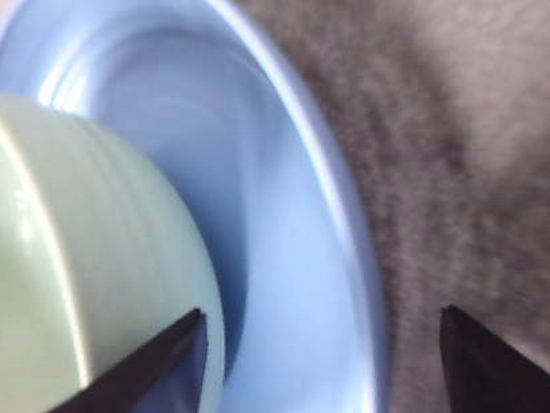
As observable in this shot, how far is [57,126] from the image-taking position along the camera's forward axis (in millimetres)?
144

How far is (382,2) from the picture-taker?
137 millimetres

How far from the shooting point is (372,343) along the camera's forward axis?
0.15 m

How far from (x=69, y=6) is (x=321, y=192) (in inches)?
4.11

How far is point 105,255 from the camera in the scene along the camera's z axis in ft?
0.42

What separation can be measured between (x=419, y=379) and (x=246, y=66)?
9.1 cm

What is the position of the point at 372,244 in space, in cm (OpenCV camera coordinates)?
(2.4, 0.9, 14.7)

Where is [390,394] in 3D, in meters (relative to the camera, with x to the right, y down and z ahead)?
(0.028, 0.046, 0.148)

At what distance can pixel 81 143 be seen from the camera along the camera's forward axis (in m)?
0.14

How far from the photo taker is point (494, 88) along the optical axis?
12.1cm

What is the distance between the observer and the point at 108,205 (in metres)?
0.14

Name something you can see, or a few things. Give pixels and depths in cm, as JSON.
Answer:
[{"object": "bowl", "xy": [12, 266], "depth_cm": 21.4}]

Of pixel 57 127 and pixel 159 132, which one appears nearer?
pixel 57 127

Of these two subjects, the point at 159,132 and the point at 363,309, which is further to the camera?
the point at 159,132

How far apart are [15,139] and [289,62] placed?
6.7cm

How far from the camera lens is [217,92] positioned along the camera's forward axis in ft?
0.57

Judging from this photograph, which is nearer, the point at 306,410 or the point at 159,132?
the point at 306,410

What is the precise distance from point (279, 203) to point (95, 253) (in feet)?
0.18
